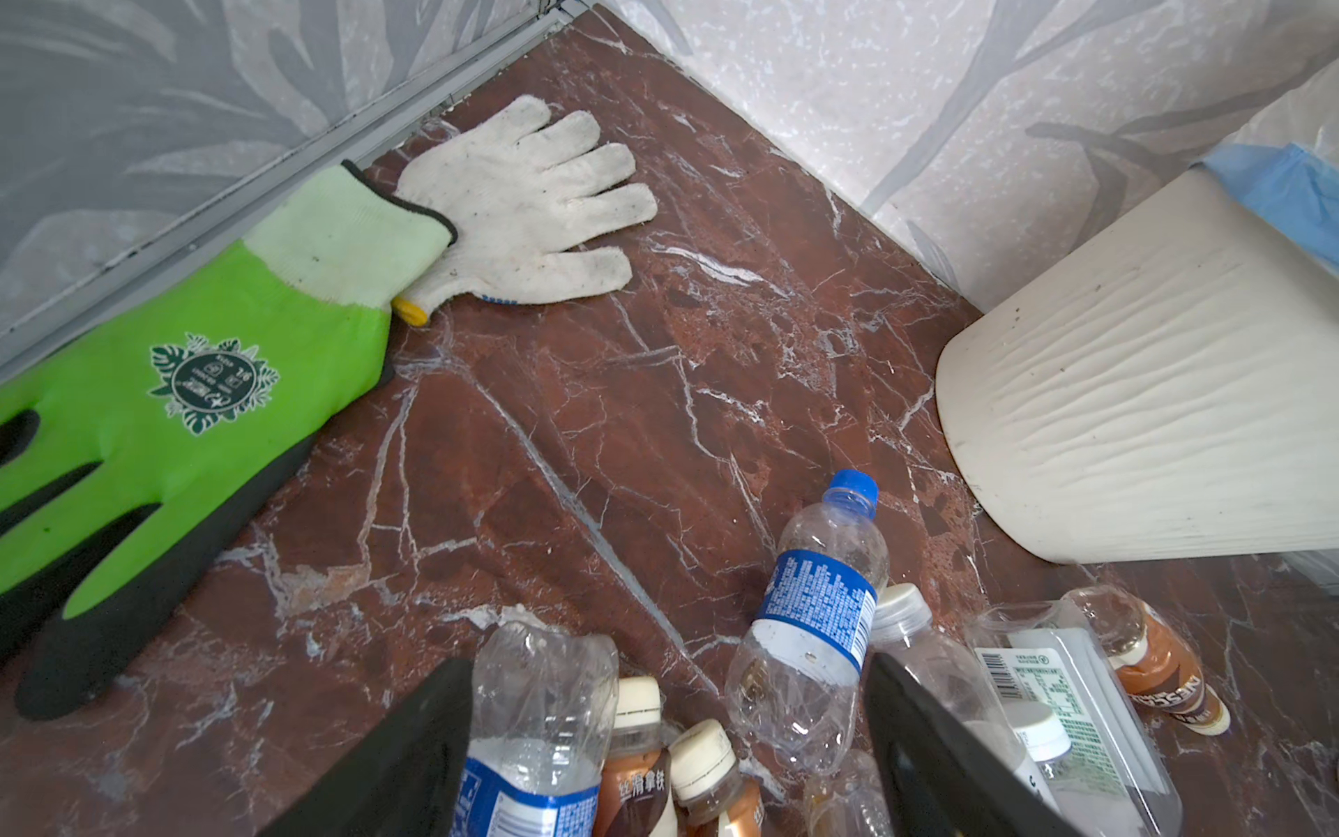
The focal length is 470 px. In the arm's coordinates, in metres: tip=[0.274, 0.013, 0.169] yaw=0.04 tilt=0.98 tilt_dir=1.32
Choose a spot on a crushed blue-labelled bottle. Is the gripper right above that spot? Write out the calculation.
Crushed blue-labelled bottle: at (546, 678)
Going straight down, the gripper lands at: (556, 678)
Error right in the picture: about -0.003 m
Error up in the picture: about 0.000 m
Picture right, in the arm's axes = (cos(yaw), sin(yaw)) = (cos(0.04), sin(0.04)) = (0.999, 0.040)
Picture up, in the arm's axes = (-sin(yaw), cos(yaw)) = (-0.040, 0.999)
Move = error right * picture right + error up * picture up = -0.003 * (0.999, 0.040) + 0.000 * (-0.040, 0.999) = (-0.003, 0.000) m
Goal = tip + move = (0.274, 0.013) + (-0.003, 0.000) = (0.271, 0.013) m
Length of the move = sqrt((-0.003)^2 + 0.000^2) = 0.003 m
Lined up (within 0.02 m)? 0.003 < 0.02, so yes
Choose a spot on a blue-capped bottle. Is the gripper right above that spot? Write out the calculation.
Blue-capped bottle: at (792, 681)
Going straight down, the gripper lands at: (556, 678)
Error right in the picture: about 0.112 m
Error up in the picture: about -0.003 m
Picture right, in the arm's axes = (cos(yaw), sin(yaw)) = (cos(0.04), sin(0.04)) = (0.999, 0.040)
Picture up, in the arm's axes = (-sin(yaw), cos(yaw)) = (-0.040, 0.999)
Move = error right * picture right + error up * picture up = 0.112 * (0.999, 0.040) + (-0.003) * (-0.040, 0.999) = (0.112, 0.001) m
Goal = tip + move = (0.274, 0.013) + (0.112, 0.001) = (0.386, 0.014) m
Length of the move = sqrt(0.112^2 + 0.001^2) = 0.112 m
Lined up (within 0.02 m)? 0.112 >= 0.02, so no
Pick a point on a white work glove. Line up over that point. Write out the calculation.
White work glove: at (513, 181)
Going straight down, the gripper lands at: (556, 678)
Error right in the picture: about -0.046 m
Error up in the picture: about 0.281 m
Picture right, in the arm's axes = (cos(yaw), sin(yaw)) = (cos(0.04), sin(0.04)) = (0.999, 0.040)
Picture up, in the arm's axes = (-sin(yaw), cos(yaw)) = (-0.040, 0.999)
Move = error right * picture right + error up * picture up = -0.046 * (0.999, 0.040) + 0.281 * (-0.040, 0.999) = (-0.057, 0.279) m
Goal = tip + move = (0.274, 0.013) + (-0.057, 0.279) = (0.217, 0.292) m
Length of the move = sqrt((-0.057)^2 + 0.279^2) = 0.285 m
Lined up already (within 0.02 m)? 0.285 >= 0.02, so no
